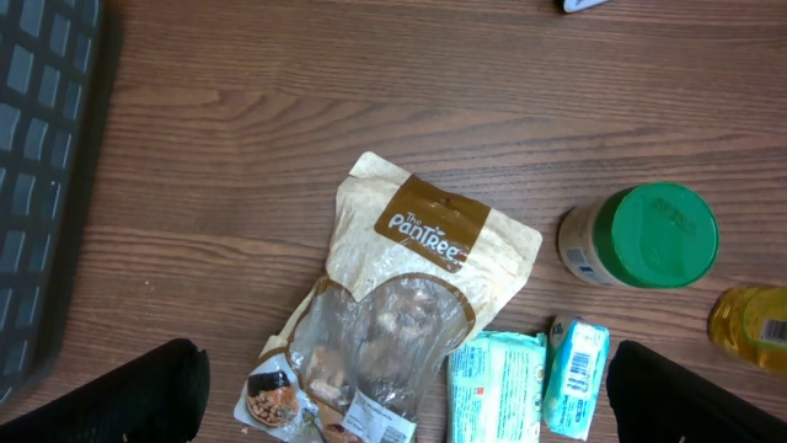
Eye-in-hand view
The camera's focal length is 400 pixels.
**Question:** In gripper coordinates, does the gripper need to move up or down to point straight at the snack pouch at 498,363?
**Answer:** down

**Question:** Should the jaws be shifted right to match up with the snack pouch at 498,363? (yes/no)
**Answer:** Yes

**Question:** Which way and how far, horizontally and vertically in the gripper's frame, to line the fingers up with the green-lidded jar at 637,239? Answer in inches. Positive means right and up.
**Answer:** (+5.8, -1.7)

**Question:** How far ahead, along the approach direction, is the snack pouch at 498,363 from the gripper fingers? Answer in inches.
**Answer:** 5.6

